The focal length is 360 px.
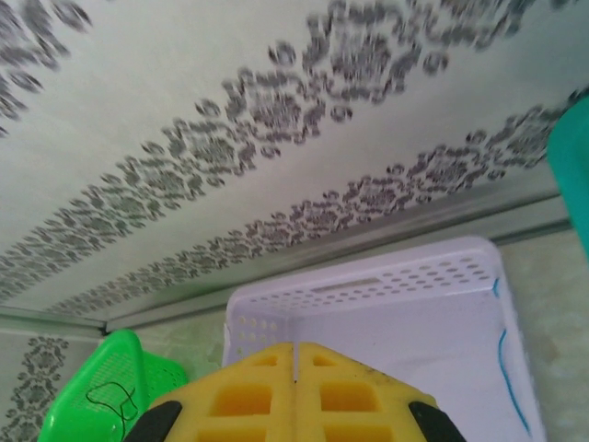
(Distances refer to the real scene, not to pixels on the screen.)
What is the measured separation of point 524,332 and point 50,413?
2.010 ft

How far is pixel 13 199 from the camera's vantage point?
0.310 m

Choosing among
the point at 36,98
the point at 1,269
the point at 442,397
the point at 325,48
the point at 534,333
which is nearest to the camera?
the point at 325,48

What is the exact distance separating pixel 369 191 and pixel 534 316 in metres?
0.157

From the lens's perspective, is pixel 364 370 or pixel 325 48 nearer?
pixel 364 370

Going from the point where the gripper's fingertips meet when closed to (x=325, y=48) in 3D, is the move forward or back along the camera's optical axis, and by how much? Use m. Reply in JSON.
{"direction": "forward", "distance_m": 0.089}

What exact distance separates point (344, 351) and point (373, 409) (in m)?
0.305

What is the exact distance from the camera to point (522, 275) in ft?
0.937

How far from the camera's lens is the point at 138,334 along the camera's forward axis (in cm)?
62.2

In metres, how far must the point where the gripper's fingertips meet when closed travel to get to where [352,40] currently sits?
0.154

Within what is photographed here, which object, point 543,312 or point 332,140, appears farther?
point 543,312

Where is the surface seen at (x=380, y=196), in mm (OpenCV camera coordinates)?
(74, -24, 313)

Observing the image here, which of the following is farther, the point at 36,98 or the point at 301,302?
the point at 301,302

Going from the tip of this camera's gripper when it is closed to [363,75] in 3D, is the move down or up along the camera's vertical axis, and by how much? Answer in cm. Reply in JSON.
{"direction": "up", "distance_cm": 11.7}

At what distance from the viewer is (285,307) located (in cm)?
38.6

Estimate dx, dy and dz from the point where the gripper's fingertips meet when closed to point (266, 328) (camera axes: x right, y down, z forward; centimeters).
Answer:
(-3.1, 7.6, 29.8)

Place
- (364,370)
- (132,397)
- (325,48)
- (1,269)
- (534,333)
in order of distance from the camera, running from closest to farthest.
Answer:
(364,370), (325,48), (534,333), (1,269), (132,397)

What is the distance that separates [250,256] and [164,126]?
0.229 metres

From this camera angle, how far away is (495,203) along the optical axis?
12.31 inches

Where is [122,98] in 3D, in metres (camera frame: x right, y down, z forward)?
(-0.100, -0.074, 0.210)

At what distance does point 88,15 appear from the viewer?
0.539 feet

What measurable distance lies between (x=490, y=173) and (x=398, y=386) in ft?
0.859

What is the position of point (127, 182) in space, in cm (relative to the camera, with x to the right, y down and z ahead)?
(-13.5, -3.4, 29.1)

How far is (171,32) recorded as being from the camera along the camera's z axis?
0.567ft

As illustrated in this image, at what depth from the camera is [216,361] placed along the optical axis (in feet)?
1.556

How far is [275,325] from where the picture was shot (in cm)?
40.2

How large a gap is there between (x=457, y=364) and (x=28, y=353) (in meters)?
0.739
